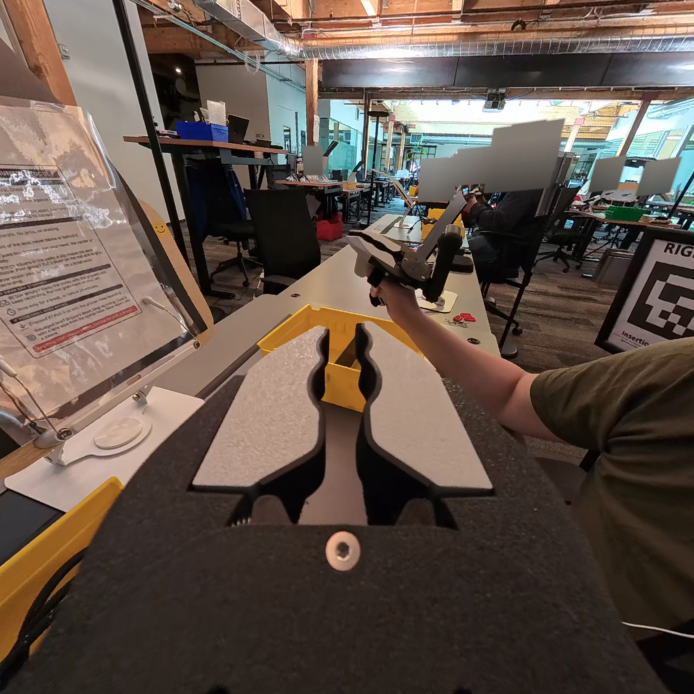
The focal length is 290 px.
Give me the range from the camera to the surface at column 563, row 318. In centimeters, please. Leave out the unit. 269.8
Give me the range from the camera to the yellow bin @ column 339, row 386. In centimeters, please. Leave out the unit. 52.5
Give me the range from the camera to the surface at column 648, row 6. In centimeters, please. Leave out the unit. 375.6
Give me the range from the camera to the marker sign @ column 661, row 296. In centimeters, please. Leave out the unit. 65.8
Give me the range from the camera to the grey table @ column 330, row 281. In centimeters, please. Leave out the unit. 124.3
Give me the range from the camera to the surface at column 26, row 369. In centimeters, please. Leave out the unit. 29.0
